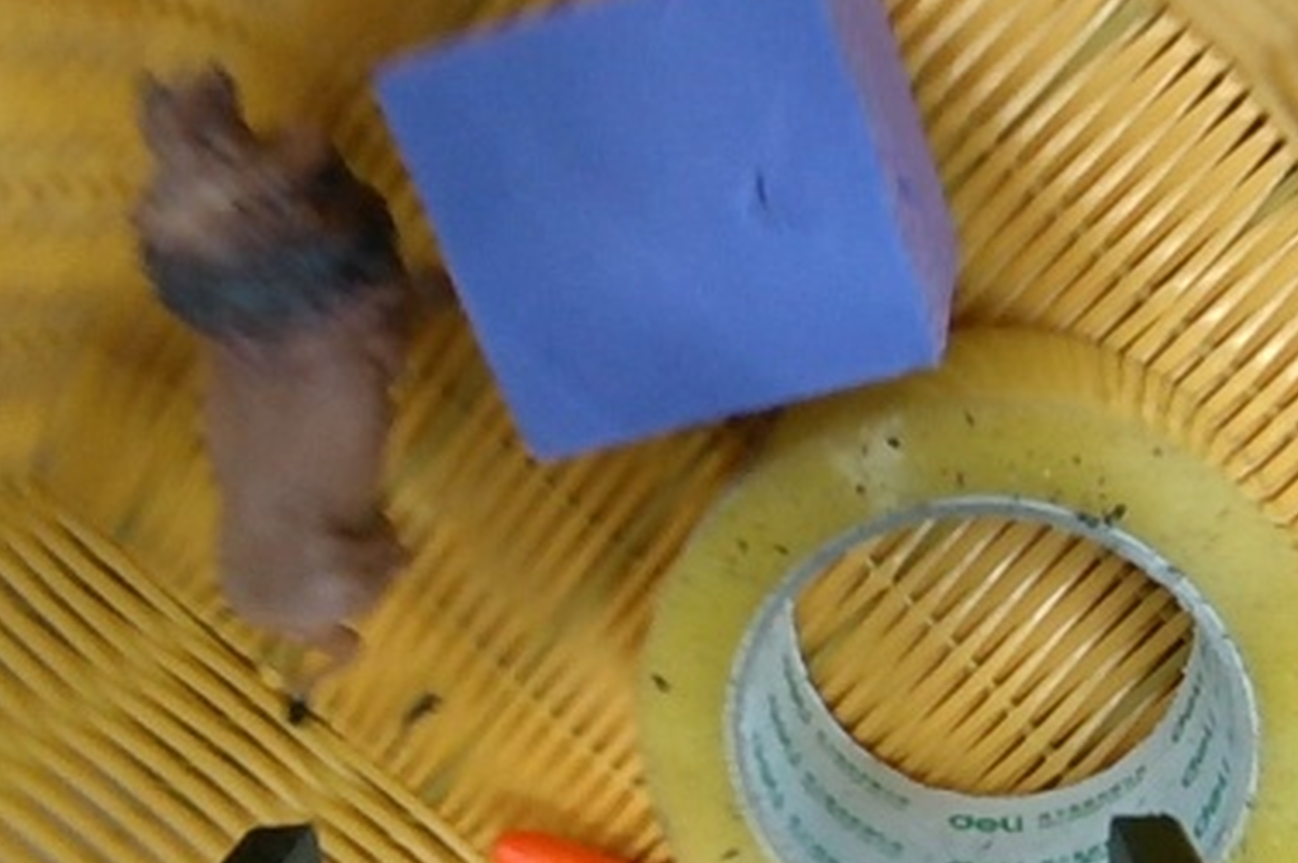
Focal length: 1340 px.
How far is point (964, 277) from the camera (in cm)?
22.8
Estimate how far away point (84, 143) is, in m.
0.228
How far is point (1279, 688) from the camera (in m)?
0.190
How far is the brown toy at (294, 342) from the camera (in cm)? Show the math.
True span ≈ 9.1 cm
Edges: (225, 69), (365, 617)
Apparent span = √((365 - 225)² + (617 - 69)²) = 566 px
Distance = focal length × true span / apparent span = 1340 × 9.1 / 566 = 21.5 cm
